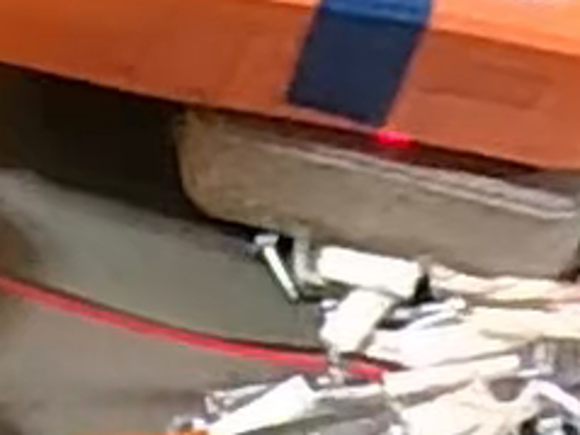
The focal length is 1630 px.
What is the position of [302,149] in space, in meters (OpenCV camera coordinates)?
(0.002, -0.012, 0.293)

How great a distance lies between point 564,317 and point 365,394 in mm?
40

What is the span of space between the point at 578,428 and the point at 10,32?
0.396ft

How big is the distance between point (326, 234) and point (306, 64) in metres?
0.041

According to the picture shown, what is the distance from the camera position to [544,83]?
0.272 meters

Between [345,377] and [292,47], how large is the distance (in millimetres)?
60

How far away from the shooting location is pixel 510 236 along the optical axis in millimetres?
297

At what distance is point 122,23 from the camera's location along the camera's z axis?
0.272 m

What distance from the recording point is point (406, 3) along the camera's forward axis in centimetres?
26.7

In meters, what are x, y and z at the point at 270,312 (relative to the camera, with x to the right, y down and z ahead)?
(-0.004, 0.017, 0.305)

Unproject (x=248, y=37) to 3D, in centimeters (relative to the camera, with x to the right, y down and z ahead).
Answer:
(-0.7, -3.0, 27.2)

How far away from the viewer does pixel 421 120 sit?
0.283m

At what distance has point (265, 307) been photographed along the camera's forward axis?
0.305 meters

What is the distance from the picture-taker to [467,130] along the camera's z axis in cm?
28.3

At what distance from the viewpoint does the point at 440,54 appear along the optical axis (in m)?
0.271

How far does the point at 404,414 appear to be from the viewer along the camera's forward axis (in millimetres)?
283

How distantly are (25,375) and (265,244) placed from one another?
0.053 m

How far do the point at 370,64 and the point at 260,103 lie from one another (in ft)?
0.068
